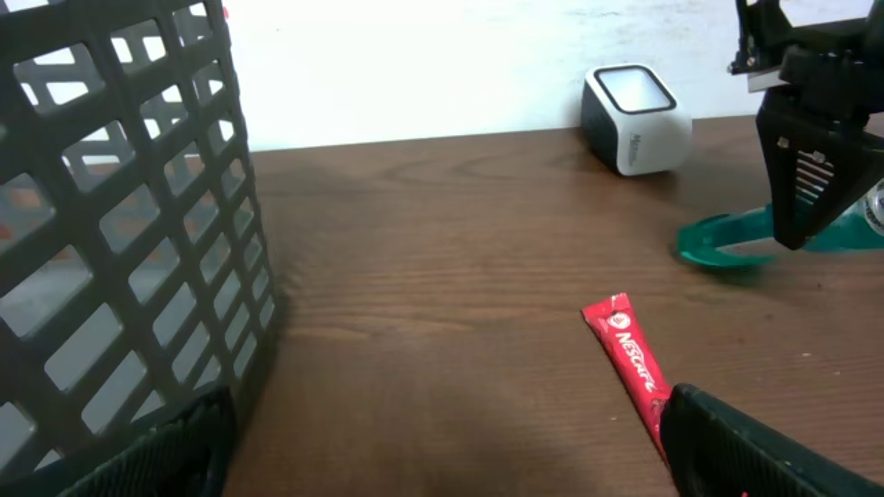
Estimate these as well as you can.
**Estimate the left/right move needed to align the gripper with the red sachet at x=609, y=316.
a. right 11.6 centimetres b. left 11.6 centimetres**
a

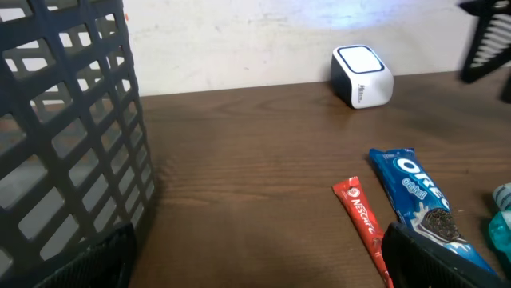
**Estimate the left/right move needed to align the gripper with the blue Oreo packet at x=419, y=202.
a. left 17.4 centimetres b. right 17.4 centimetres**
b

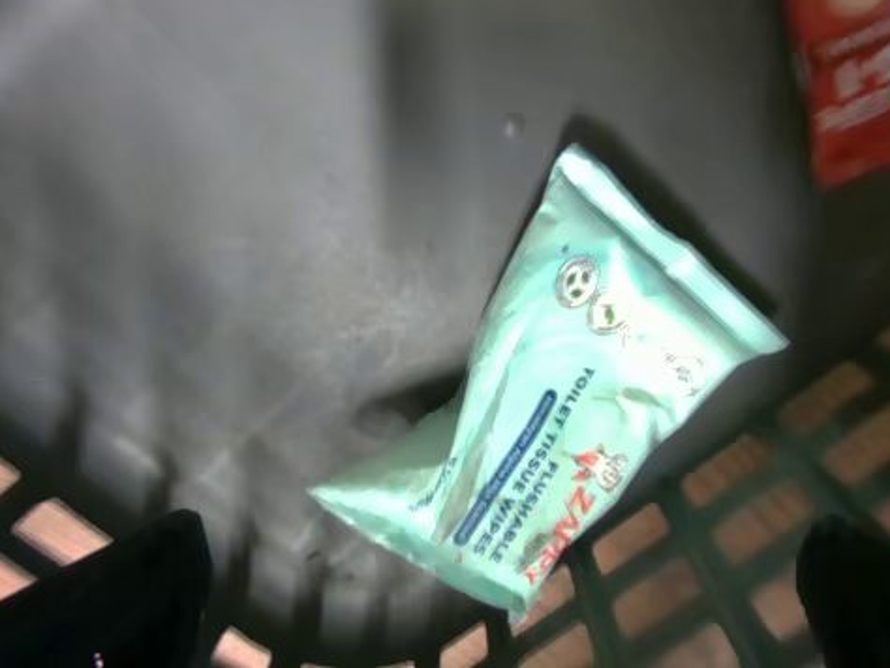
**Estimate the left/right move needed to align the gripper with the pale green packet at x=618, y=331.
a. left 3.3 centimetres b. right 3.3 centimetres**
b

